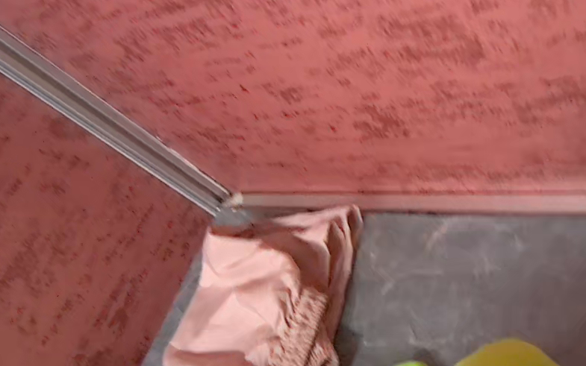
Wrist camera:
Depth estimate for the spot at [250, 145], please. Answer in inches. Somewhere near 28.0 inches.
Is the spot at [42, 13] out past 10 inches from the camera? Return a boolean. true
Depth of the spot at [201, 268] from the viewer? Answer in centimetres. It's roughly 80.6 centimetres from the lens.
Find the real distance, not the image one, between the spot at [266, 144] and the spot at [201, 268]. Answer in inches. I'd say 9.0 inches.
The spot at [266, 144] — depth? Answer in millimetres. Roughly 684 millimetres.
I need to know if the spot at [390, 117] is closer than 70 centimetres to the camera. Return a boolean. true
